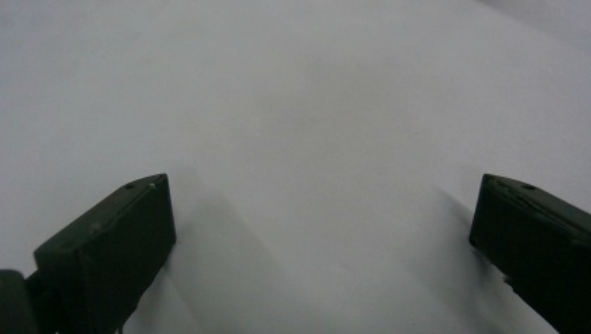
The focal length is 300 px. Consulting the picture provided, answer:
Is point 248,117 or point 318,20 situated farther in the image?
point 318,20

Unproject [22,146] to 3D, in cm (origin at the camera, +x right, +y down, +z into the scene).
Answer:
(-10.0, -0.7, 11.1)

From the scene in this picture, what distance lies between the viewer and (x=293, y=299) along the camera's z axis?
88 millimetres

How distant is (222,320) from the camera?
0.09m

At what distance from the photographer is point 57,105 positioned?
0.392 feet

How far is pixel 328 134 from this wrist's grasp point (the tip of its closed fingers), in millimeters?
19

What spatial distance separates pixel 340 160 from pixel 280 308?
0.170ft

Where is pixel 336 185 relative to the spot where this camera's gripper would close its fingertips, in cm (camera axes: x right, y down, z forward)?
(0.5, 0.0, -0.9)

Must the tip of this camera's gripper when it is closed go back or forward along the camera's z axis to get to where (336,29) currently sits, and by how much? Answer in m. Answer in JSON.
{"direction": "forward", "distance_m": 0.024}

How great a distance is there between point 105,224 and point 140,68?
9.1 centimetres

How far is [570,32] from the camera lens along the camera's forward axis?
0.13m

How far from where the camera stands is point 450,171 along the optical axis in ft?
0.34

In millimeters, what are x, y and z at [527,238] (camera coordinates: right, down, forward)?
(49, 15, 64)

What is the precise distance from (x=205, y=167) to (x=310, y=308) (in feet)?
0.19

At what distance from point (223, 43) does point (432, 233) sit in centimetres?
11.3

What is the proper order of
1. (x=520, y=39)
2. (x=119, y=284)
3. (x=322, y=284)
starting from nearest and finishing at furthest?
(x=119, y=284) < (x=322, y=284) < (x=520, y=39)

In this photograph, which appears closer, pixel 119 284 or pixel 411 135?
pixel 119 284

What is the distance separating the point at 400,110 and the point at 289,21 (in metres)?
0.07

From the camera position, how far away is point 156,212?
7.6cm

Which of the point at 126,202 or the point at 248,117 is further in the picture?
the point at 248,117

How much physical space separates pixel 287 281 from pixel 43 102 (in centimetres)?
11.9

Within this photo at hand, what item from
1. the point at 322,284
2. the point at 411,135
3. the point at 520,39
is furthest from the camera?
the point at 520,39

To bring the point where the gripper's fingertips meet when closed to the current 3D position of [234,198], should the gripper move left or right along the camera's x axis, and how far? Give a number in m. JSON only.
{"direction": "left", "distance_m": 0.029}

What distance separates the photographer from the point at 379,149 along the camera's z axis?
10.9 centimetres

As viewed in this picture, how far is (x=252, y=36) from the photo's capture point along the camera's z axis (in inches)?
5.32

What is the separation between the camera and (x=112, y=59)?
0.427 feet

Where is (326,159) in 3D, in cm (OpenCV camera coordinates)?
(1.1, -0.3, 10.8)
